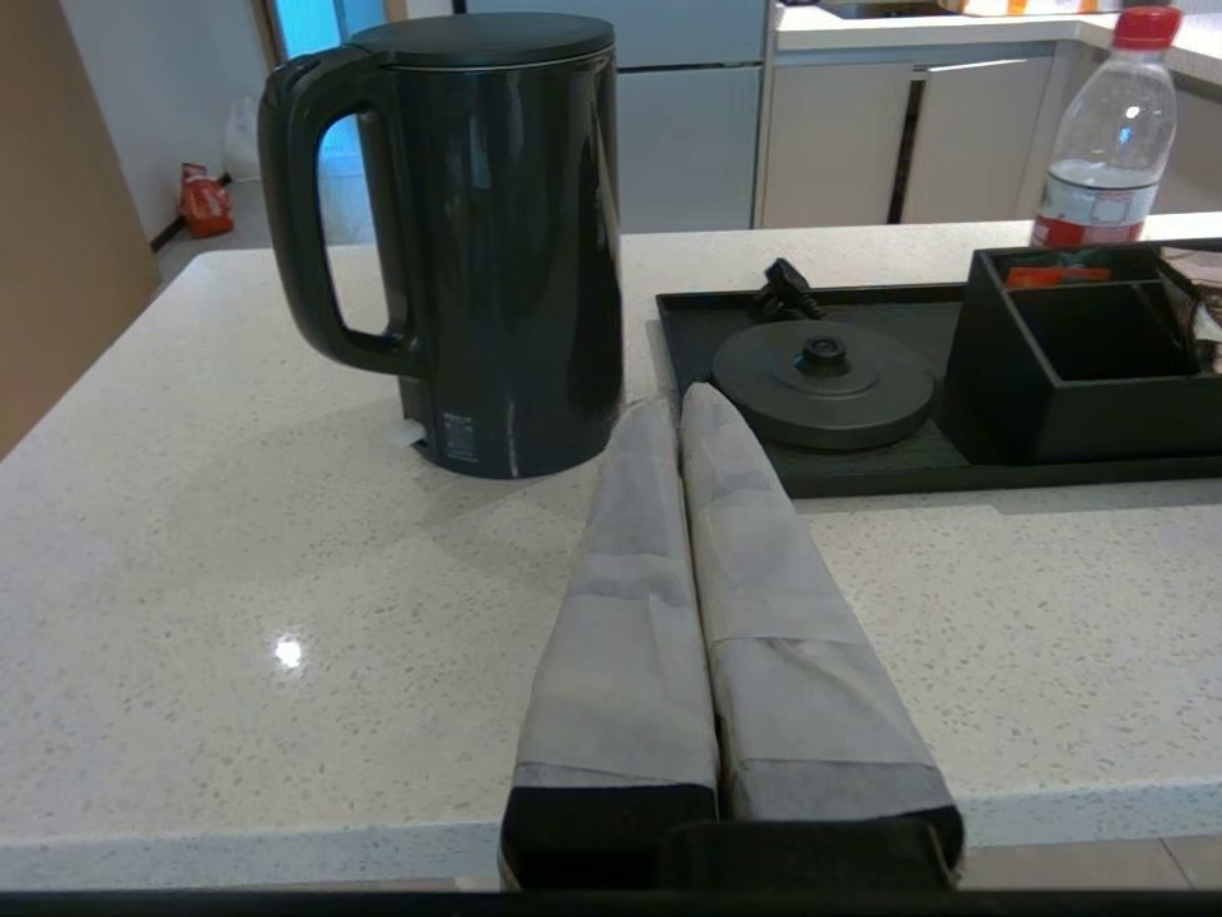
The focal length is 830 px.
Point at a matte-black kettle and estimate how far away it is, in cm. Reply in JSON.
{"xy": [476, 93], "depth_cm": 36.2}
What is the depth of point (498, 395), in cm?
44.9
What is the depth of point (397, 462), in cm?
49.7
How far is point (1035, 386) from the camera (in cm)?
45.3
